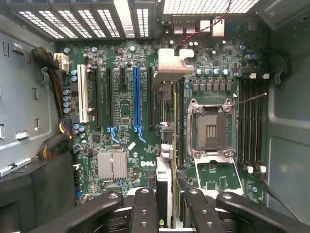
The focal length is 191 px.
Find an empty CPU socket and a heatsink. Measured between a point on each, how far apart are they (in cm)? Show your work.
Empty CPU socket: at (210, 128), depth ≈ 30.2 cm
Heatsink: at (112, 165), depth ≈ 29.9 cm
Gap in the image plane ≈ 16.6 cm
Depth gap = 30.2 − 29.9 = 0.3 cm
Total distance = √(gap in the image plane² + depth gap²) = √(16.6² + 0.3²) = 16.6 cm
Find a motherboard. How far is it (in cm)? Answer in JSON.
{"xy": [121, 145], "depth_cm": 30.2}
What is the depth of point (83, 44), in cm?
28.9
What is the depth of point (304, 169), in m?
0.234
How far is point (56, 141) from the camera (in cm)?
23.7
